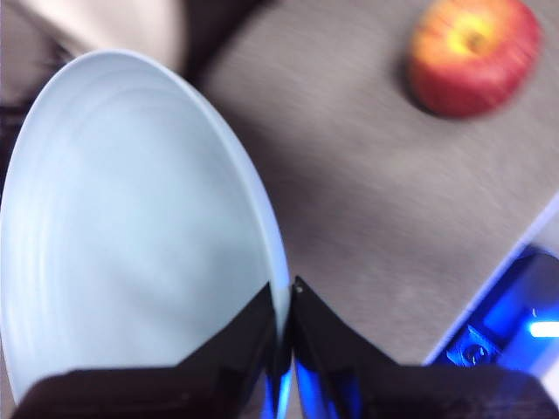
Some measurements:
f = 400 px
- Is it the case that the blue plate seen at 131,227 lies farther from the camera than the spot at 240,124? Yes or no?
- No.
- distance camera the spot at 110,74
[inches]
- 7.2in.
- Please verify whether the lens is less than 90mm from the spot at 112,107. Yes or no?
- No.
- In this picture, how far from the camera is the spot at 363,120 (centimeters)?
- 29.7cm.
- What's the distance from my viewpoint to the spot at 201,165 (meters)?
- 0.166m.
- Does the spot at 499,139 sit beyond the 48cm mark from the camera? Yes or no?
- No.
